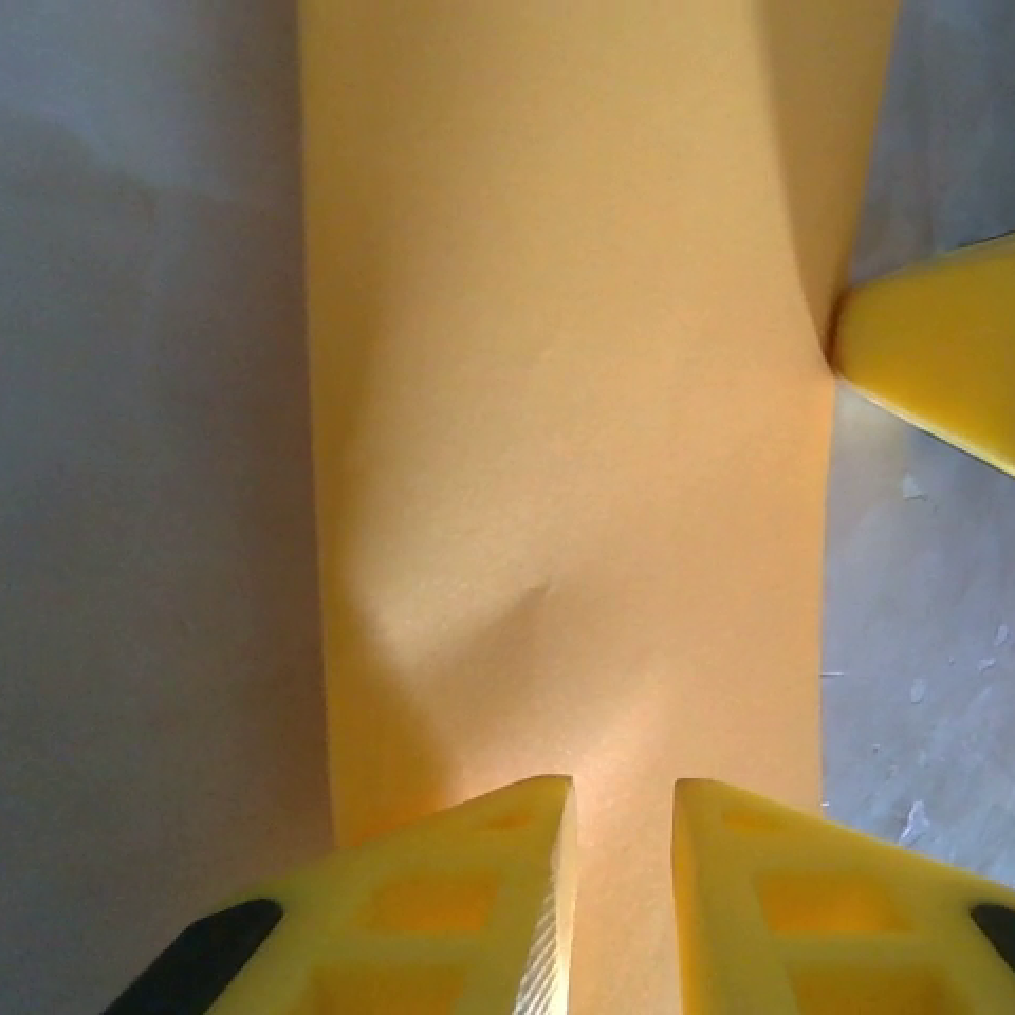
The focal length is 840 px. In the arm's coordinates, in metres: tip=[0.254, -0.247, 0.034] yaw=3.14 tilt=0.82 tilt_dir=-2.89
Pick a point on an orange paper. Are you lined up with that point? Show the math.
Orange paper: pixel (582, 210)
Spot straight below the gripper: (508, 748)
Gap right in the picture ≈ 0.012 m
Gap up in the picture ≈ 0.067 m
Picture right, in the arm's axes = (cos(yaw), sin(yaw)) = (cos(3.14), sin(3.14)) = (-1.000, 0.002)
Picture up, in the arm's axes = (-sin(yaw), cos(yaw)) = (-0.002, -1.000)
Move = gap right · picture right + gap up · picture up = 0.012 · (-1.000, 0.002) + 0.067 · (-0.002, -1.000) = (-0.012, -0.067) m
New position = tip + move = (0.254, -0.247) + (-0.012, -0.067) = (0.242, -0.314) m
Distance to move = √((-0.012)² + (-0.067)²) = 0.068 m
Lined up (within 0.02 m)? 0.068 ≥ 0.02, so no
